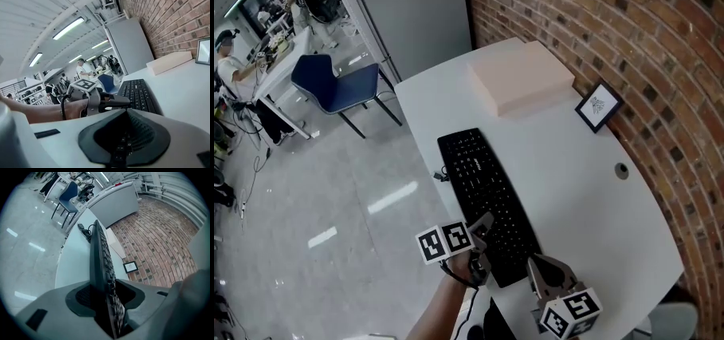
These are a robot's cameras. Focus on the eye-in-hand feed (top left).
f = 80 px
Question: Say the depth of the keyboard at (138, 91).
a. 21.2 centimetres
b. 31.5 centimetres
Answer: b

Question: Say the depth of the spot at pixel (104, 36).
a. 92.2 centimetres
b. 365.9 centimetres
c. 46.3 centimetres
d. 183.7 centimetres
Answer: b

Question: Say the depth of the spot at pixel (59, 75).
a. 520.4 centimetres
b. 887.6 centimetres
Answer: a

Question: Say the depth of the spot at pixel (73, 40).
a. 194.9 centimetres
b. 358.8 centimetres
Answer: b

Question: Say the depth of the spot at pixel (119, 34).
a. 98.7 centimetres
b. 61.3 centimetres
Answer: a

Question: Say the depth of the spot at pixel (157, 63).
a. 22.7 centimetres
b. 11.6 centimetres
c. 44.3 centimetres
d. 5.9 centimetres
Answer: c

